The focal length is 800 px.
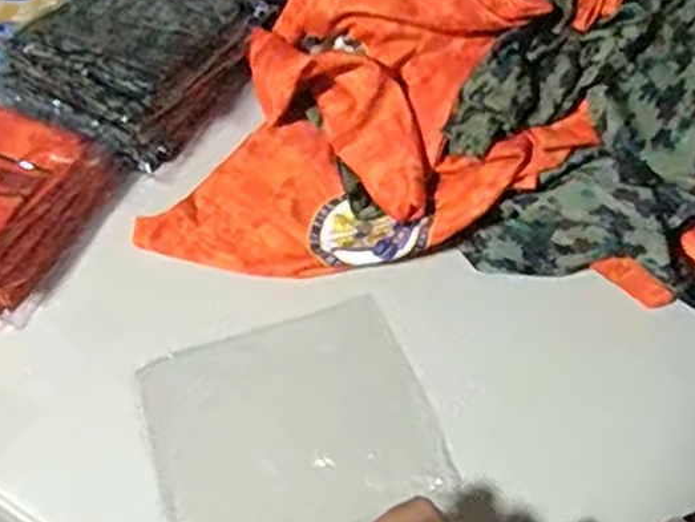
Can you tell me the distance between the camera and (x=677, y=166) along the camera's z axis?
41.9 cm

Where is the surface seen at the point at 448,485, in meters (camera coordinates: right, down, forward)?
(0.052, 0.116, 0.416)

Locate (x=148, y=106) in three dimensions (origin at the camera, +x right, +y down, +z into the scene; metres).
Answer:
(-0.129, -0.100, 0.515)

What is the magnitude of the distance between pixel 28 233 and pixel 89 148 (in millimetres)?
68

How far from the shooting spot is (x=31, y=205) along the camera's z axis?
480 mm

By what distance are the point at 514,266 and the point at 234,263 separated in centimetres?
17.3

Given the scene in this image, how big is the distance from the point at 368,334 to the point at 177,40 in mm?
246

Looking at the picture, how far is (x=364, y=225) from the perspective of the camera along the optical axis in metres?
0.510

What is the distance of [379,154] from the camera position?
0.505 metres

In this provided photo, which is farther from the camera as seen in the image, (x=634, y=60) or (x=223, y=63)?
(x=223, y=63)

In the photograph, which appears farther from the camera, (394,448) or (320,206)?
(320,206)

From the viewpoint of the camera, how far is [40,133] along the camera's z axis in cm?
50.7

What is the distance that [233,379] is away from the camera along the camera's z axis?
460mm

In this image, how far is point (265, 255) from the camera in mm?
497

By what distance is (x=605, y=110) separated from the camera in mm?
442

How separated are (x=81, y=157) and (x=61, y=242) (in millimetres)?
55

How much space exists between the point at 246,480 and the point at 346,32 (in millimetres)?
277

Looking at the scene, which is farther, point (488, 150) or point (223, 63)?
point (223, 63)

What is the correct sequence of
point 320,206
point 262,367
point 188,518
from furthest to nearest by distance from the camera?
1. point 320,206
2. point 262,367
3. point 188,518

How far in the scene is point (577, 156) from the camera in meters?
0.459

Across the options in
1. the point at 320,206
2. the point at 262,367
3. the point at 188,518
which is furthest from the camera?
the point at 320,206

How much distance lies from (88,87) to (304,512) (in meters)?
0.305

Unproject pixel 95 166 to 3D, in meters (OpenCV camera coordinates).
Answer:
(-0.160, -0.060, 0.507)
